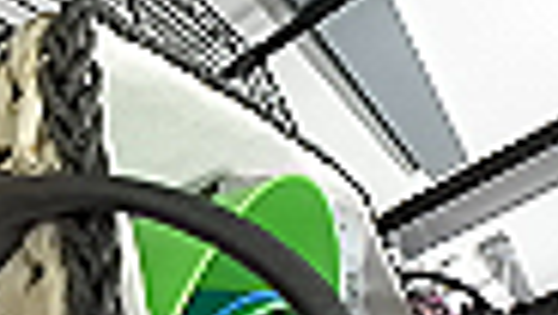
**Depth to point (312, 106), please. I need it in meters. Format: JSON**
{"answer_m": 1.117}

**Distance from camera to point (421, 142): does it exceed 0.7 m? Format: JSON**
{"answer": true}

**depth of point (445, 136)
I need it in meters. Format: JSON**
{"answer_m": 1.359}

